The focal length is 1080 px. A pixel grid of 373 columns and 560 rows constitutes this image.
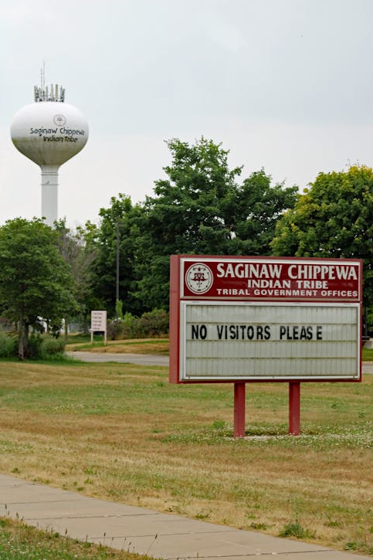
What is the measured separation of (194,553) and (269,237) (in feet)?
182

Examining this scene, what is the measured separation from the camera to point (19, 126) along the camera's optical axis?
262 ft

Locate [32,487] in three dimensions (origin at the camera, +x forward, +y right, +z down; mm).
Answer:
(14027, -1998, 2690)

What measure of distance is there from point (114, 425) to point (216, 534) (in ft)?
49.4

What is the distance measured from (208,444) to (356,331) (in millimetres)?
4083

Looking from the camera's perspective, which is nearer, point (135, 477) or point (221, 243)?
point (135, 477)

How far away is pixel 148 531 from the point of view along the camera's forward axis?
10.6m

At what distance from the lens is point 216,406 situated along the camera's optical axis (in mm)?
30225

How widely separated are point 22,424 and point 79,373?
1907cm

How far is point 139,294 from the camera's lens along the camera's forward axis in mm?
68376

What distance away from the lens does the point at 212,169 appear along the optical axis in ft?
223

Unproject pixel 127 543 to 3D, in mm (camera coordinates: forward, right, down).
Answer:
(9846, -543, 2403)

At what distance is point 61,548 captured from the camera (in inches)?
377

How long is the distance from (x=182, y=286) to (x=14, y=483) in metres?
7.87

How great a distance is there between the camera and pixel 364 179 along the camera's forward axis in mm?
56722

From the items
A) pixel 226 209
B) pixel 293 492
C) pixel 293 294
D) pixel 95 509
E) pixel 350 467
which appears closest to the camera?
pixel 95 509

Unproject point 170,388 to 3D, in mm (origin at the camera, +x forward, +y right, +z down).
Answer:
(36585, -550, 3665)

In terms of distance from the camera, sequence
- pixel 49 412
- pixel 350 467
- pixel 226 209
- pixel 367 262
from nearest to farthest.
pixel 350 467 < pixel 49 412 < pixel 367 262 < pixel 226 209

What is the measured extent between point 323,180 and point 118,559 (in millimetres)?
50482

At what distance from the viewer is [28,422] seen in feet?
85.4

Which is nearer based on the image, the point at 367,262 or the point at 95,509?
the point at 95,509

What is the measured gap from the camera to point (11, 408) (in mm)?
29793

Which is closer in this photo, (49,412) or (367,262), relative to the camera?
(49,412)
